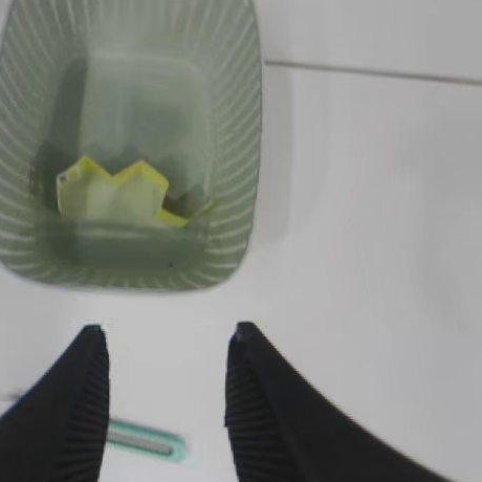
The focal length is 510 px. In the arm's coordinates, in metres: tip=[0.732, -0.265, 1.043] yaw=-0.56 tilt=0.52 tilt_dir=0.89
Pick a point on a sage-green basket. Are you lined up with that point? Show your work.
Sage-green basket: at (116, 82)
Where the gripper would land: (135, 298)
Offset right in the image ≈ -0.014 m
Offset up in the image ≈ 0.164 m
Image right, in the arm's axes = (cos(yaw), sin(yaw)) = (cos(-0.56), sin(-0.56)) = (0.847, -0.531)
Image up, in the arm's axes = (-sin(yaw), cos(yaw)) = (0.531, 0.847)
Move = offset right × image right + offset up × image up = -0.014 × (0.847, -0.531) + 0.164 × (0.531, 0.847) = (0.075, 0.146) m
Goal = tip + move = (0.732, -0.265) + (0.075, 0.146) = (0.807, -0.119) m
Distance to move = √(0.075² + 0.146²) = 0.164 m
Lined up (within 0.02 m)? 0.164 ≥ 0.02, so no
